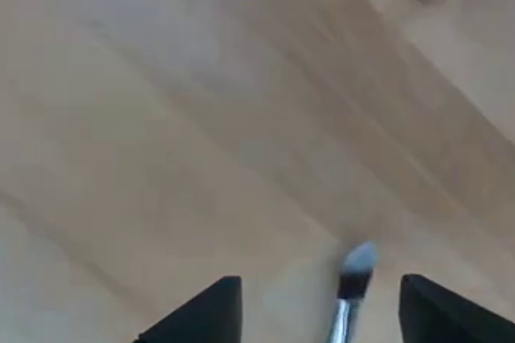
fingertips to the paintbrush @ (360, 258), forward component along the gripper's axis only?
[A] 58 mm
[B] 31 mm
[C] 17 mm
C
